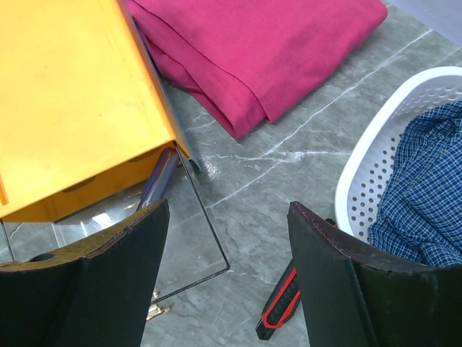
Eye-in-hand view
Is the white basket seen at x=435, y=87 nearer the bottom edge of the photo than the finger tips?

No.

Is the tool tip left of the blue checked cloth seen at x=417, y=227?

Yes.

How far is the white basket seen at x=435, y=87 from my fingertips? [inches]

Approximately 12.0in.

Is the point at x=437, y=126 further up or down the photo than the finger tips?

Up.

